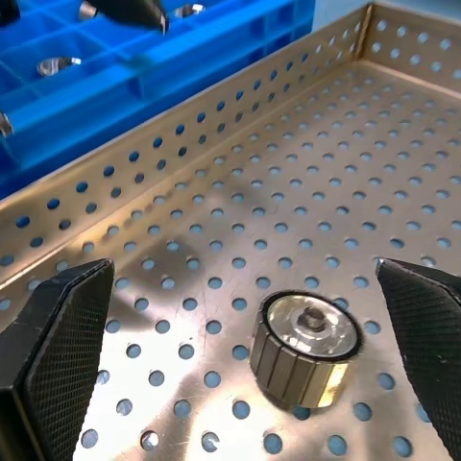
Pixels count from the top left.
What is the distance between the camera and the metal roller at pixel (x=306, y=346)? 12.1 centimeters
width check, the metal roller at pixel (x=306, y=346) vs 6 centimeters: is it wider no
